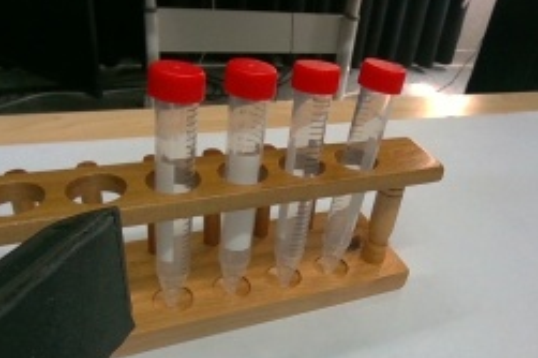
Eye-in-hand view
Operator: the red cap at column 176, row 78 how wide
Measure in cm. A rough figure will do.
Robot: 2 cm
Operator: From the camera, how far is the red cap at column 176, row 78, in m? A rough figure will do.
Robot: 0.17 m
